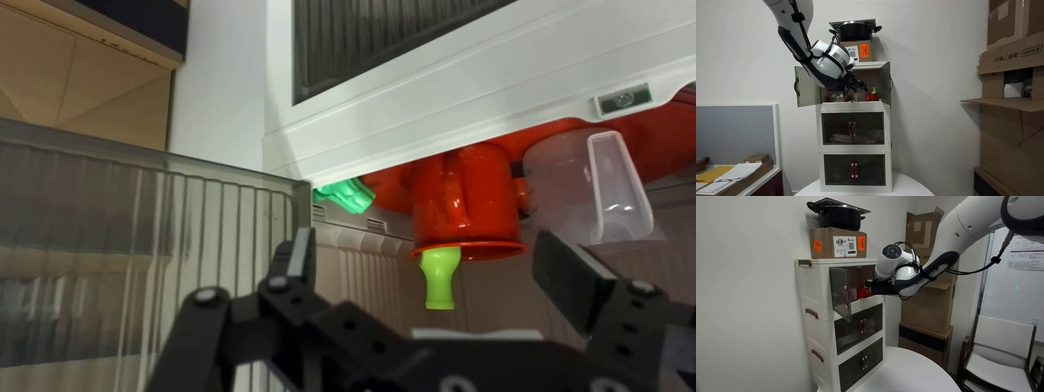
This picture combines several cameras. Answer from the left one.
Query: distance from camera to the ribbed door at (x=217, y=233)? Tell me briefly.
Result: The ribbed door at (x=217, y=233) sits about 242 mm away.
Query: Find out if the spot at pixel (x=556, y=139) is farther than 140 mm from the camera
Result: Yes.
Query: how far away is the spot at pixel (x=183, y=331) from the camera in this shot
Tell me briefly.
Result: About 95 mm.
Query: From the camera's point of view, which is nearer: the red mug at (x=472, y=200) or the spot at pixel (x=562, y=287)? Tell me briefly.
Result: The spot at pixel (x=562, y=287) is nearer.
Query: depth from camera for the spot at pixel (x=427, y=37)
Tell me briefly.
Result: About 239 mm.
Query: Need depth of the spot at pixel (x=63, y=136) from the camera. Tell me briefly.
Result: I'd estimate 194 mm.
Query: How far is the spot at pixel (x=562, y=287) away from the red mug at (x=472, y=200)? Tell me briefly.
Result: Straight line: 153 mm.
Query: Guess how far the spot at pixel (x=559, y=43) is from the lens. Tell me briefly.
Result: About 190 mm from the camera.
